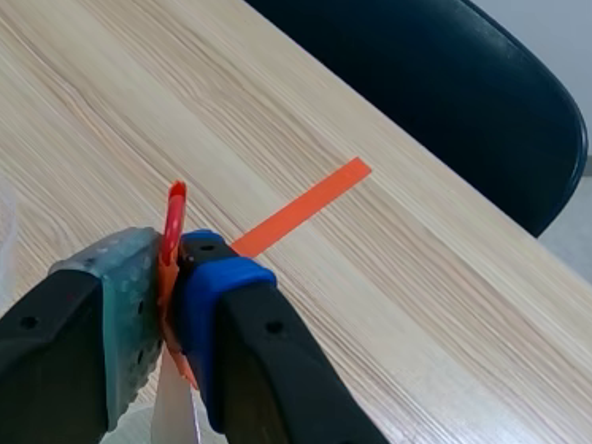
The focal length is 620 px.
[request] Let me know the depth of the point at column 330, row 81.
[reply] 610 mm
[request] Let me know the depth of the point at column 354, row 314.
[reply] 471 mm
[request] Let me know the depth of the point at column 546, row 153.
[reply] 562 mm
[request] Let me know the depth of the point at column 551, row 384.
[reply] 480 mm
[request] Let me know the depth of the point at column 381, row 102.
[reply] 628 mm
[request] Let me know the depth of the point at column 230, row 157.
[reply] 527 mm
